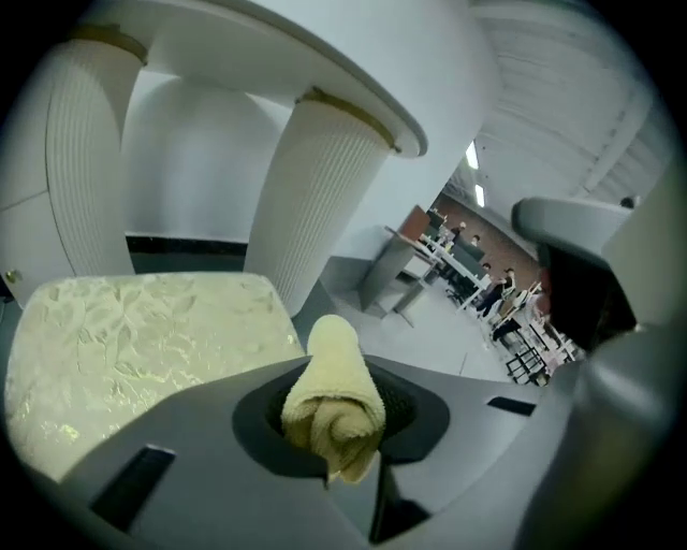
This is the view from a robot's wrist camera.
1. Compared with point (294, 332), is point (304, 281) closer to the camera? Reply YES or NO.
NO
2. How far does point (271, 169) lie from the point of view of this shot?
Approximately 0.34 meters
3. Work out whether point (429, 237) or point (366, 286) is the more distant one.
Point (429, 237)
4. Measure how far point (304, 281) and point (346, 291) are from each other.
Approximately 1.08 meters
